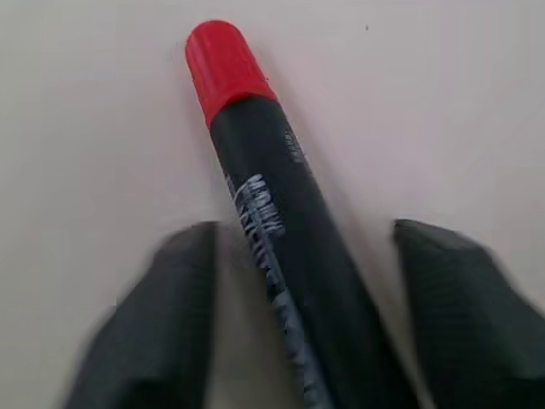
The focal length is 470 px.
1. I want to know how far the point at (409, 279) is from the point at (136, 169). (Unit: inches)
Roughly 2.8 in.
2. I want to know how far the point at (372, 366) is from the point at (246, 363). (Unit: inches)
Roughly 1.0 in.
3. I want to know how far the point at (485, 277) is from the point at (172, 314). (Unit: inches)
Roughly 1.8 in.
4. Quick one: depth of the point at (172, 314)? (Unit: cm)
Roughly 6.5 cm from the viewpoint.
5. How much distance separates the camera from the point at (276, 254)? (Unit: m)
Close to 0.085 m.
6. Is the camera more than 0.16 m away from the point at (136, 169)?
No.
